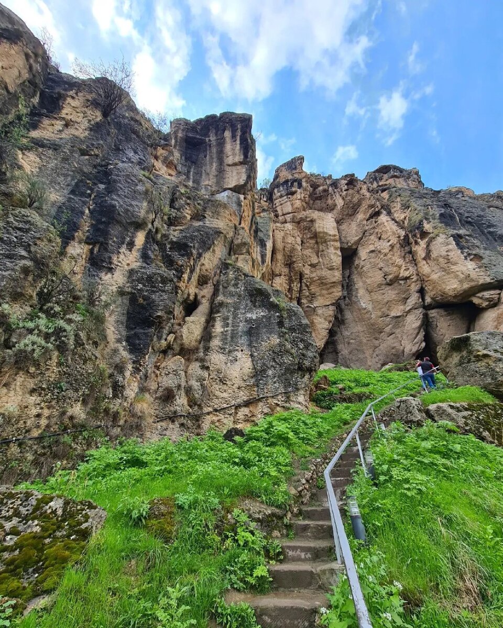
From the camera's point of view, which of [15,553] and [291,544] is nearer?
[15,553]

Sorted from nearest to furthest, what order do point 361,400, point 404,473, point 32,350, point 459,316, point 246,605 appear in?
1. point 246,605
2. point 404,473
3. point 32,350
4. point 361,400
5. point 459,316

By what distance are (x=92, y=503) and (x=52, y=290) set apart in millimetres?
6018

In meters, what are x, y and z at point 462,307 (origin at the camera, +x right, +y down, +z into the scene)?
(14.86, -0.46, 22.02)

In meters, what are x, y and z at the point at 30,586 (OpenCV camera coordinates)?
(-2.26, 2.79, 3.19)

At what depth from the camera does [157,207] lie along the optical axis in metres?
13.1

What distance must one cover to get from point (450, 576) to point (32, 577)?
14.8 ft

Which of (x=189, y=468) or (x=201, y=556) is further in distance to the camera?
(x=189, y=468)

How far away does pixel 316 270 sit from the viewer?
25.7 m

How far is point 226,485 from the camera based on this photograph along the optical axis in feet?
18.1

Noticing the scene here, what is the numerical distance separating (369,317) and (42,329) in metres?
22.0

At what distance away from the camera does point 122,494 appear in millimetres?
5301

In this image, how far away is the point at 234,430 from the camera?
9266mm

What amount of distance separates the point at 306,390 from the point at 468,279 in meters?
15.7

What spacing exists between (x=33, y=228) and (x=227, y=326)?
6.95 metres

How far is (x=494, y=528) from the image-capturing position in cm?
412

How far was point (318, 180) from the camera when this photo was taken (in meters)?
30.1

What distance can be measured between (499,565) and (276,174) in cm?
3227

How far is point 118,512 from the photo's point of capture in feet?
15.5

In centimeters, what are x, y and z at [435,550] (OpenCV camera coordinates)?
(223, 287, 379)

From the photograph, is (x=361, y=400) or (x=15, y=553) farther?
(x=361, y=400)

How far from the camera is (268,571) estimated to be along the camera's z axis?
13.7 feet

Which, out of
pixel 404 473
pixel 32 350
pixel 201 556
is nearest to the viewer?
pixel 201 556
